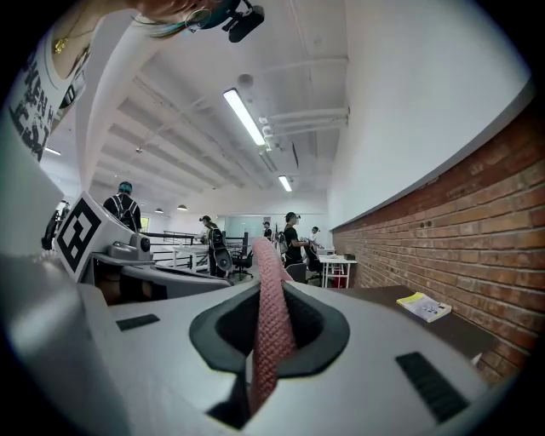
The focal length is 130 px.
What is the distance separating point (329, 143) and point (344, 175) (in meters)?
0.969

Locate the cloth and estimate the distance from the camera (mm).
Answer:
(271, 324), 70 mm

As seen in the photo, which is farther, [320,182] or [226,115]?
[320,182]

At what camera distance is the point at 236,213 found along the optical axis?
5465mm

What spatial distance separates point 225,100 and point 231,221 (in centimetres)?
461.0

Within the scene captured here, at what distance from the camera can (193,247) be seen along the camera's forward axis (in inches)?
110.69

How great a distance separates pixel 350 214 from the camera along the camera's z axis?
1960mm

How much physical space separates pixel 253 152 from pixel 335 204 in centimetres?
279.6

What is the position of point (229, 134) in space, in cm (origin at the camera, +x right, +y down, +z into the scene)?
(-111.3, -195.1, 269.6)

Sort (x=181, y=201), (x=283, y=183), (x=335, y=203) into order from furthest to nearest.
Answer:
(x=181, y=201)
(x=283, y=183)
(x=335, y=203)

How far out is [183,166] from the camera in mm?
3792

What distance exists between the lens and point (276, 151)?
2.517 m

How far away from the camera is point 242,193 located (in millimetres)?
5608

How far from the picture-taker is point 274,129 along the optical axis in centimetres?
187.3

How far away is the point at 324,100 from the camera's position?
154.8 centimetres

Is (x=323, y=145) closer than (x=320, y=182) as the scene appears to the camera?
Yes

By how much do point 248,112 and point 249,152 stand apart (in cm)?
190.9

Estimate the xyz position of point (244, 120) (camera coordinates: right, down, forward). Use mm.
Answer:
(-495, -1536, 1757)
